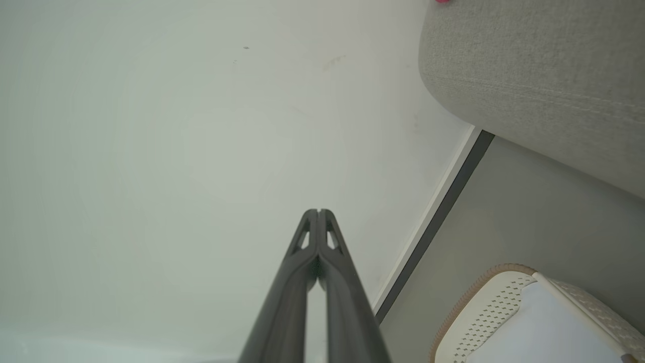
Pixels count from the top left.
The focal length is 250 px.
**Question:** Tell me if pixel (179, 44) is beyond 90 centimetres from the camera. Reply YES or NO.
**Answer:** NO.

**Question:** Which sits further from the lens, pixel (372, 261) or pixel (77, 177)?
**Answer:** Pixel (372, 261).

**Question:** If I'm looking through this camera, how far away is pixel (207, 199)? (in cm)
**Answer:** 59.9 centimetres.

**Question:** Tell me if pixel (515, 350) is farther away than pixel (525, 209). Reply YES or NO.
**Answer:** NO.

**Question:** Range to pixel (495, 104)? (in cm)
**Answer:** 23.9 centimetres.

